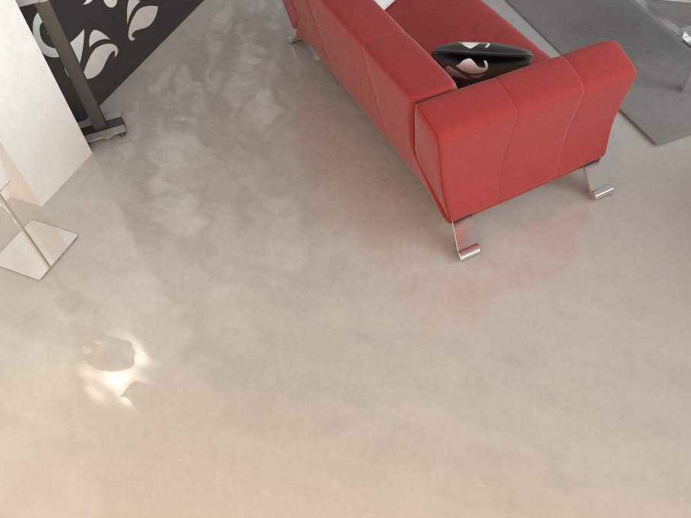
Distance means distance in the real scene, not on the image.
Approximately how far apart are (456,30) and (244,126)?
1.18 metres

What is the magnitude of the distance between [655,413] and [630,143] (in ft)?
4.70

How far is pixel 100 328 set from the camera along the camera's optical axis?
2.82m

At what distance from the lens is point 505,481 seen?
228cm

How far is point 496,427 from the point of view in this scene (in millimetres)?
2406

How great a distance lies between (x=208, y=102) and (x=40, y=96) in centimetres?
88

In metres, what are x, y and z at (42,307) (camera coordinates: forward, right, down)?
(2.91, -1.30, 0.21)

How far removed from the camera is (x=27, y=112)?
3.07 metres

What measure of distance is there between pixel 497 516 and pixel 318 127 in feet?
6.89

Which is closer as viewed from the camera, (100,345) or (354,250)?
(100,345)

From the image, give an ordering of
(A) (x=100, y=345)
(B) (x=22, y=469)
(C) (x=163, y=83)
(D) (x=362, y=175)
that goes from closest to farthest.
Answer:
(B) (x=22, y=469) < (A) (x=100, y=345) < (D) (x=362, y=175) < (C) (x=163, y=83)

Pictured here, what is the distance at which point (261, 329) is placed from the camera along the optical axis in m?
2.75

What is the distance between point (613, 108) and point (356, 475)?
70.9 inches

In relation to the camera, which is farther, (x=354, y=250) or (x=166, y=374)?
(x=354, y=250)

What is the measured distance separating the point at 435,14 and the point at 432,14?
19 millimetres

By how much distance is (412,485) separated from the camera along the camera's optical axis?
2299 mm

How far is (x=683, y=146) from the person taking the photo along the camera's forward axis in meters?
3.21

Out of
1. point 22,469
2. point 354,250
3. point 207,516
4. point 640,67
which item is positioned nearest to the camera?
point 207,516

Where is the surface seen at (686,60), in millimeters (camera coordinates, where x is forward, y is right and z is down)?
(3595, 1828, -1067)

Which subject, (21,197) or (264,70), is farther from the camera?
(264,70)

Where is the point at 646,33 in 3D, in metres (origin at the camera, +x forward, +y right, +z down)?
(3.77, 1.69, -1.27)

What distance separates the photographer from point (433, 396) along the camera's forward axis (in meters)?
2.50

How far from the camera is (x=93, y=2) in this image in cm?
351
